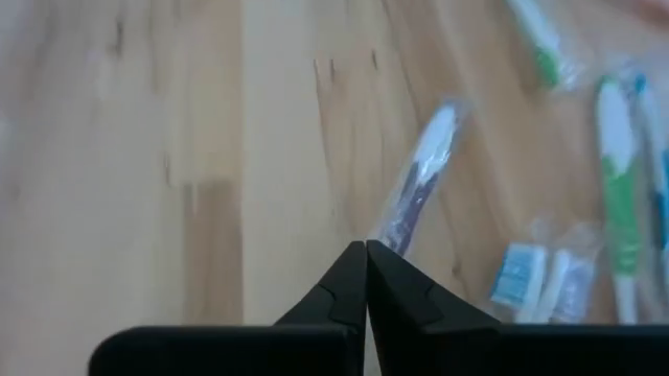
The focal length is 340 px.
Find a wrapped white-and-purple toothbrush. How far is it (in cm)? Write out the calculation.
Position in the image: (419, 179)
Opposite edges: (409, 170), (436, 182)
Span in the image = √((436 - 409)² + (182 - 170)²) = 30 px
Real span ≈ 1.5 cm
Depth = focal length · real span / span in the image = 340 · 1.5 / 30 = 17.0 cm
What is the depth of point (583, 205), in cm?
16.2
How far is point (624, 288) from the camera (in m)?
0.143
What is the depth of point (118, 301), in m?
0.148
